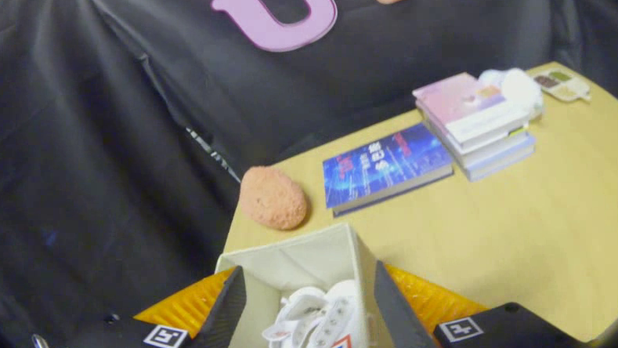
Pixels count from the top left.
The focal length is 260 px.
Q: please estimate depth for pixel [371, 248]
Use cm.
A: 42.7 cm
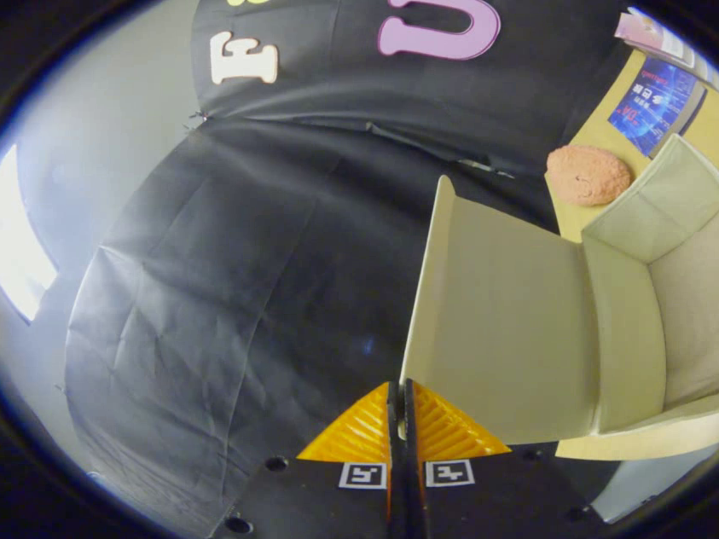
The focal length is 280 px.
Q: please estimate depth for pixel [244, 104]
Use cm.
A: 81.1 cm
